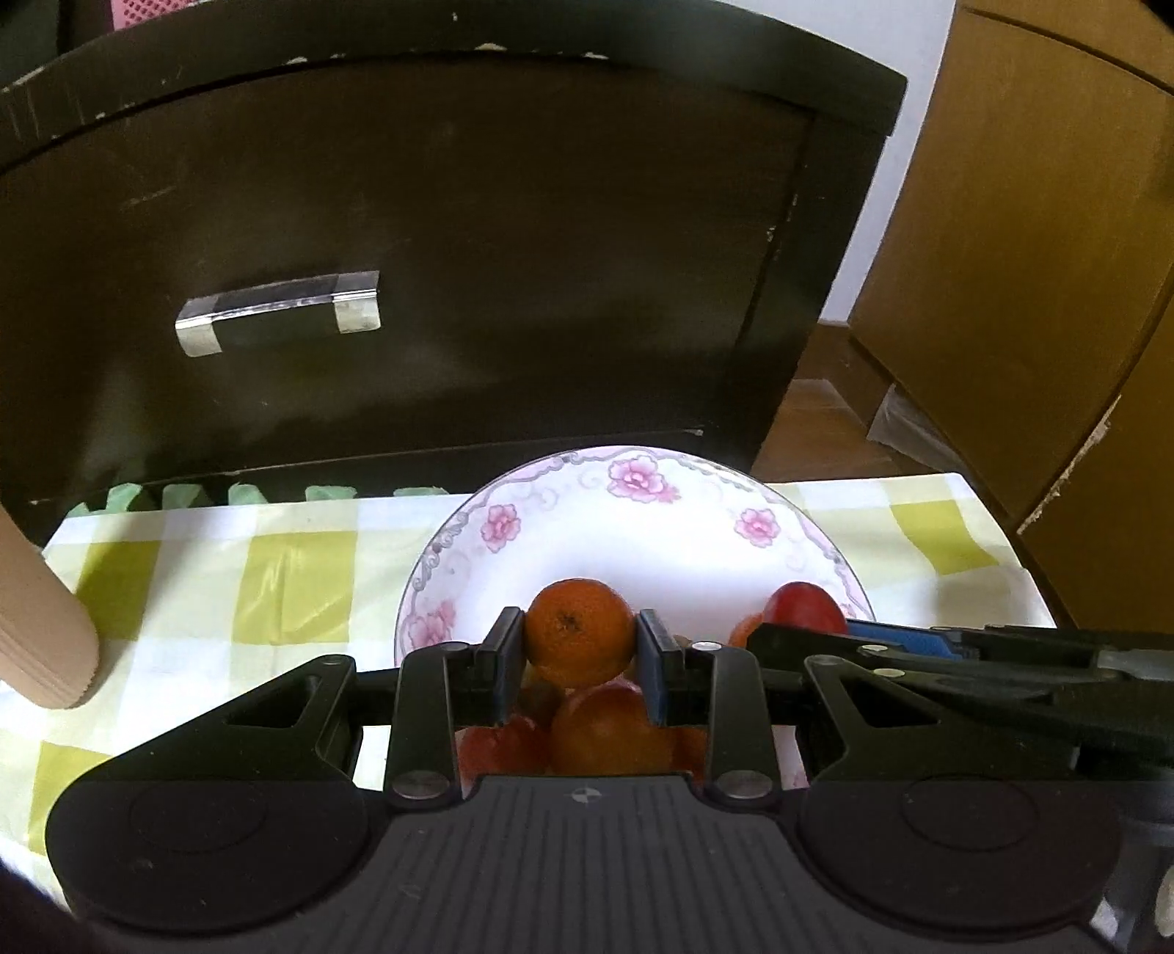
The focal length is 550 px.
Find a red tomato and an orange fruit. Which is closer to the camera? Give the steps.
Red tomato: pixel (797, 604), depth ~ 17.0 cm
Orange fruit: pixel (580, 627), depth ~ 14.1 cm
Comparison: 14.1 < 17.0
Closer: orange fruit
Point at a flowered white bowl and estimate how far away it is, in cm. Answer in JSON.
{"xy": [679, 531], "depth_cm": 24.8}
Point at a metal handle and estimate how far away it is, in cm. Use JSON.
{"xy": [320, 306], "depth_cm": 19.2}
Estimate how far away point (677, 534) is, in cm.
24.8
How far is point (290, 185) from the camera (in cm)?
16.4
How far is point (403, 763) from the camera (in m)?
0.064
